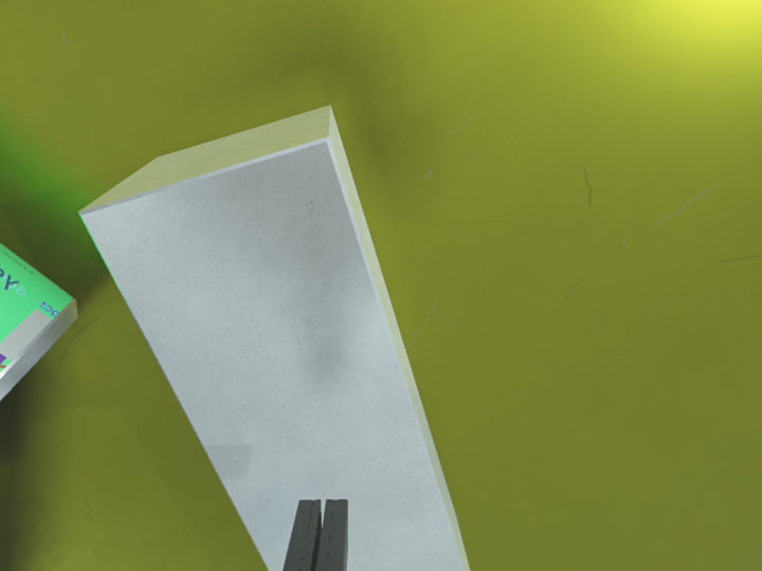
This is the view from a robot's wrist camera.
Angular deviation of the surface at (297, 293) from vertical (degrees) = 90
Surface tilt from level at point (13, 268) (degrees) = 81
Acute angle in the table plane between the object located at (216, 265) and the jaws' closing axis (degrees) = 74
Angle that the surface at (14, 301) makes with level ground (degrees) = 77
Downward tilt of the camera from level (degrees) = 66
